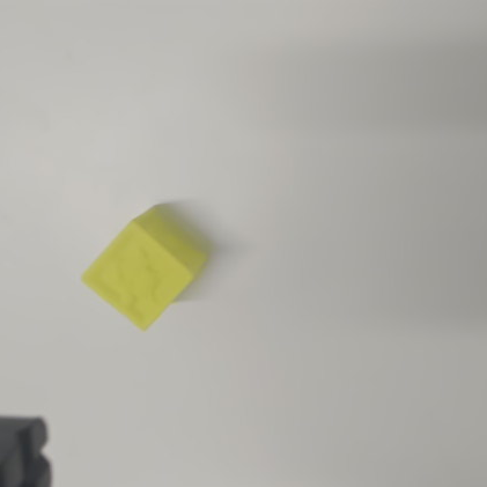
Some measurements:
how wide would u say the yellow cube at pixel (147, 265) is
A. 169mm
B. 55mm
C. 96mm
B
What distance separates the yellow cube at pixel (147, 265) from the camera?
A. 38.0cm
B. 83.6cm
A
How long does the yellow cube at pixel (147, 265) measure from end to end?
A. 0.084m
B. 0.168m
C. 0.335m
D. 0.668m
A
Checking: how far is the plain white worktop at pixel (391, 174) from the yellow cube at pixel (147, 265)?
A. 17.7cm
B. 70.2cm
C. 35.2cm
A
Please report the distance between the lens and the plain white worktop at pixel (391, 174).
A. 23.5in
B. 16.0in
B
